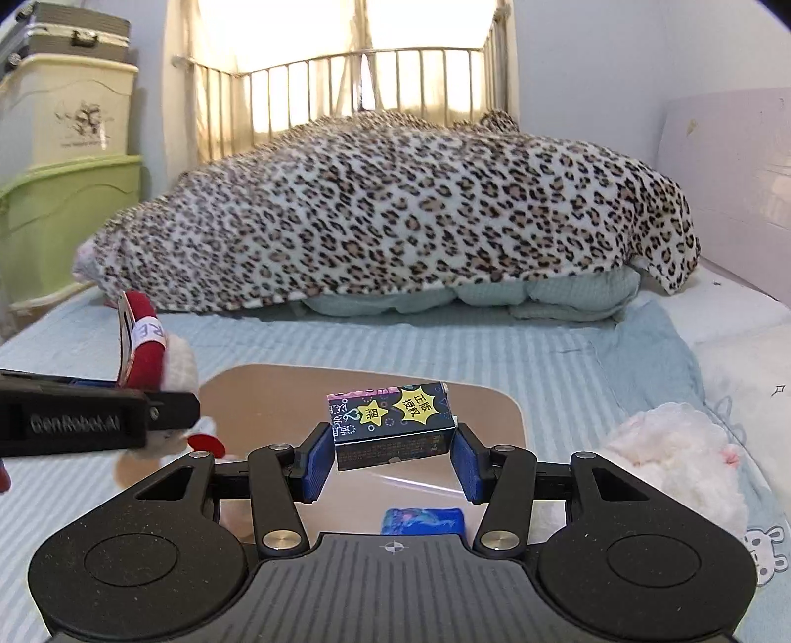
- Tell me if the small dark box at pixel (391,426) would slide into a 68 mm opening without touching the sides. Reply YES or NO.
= YES
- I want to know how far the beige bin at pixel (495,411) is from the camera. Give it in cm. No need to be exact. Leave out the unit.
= 29
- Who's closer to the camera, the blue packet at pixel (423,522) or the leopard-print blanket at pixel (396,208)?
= blue packet
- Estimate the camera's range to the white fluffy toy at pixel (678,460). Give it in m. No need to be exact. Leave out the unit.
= 0.19
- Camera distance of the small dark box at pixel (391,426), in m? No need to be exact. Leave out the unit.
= 0.13
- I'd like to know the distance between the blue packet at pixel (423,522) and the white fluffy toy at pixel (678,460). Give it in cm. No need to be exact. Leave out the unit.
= 20
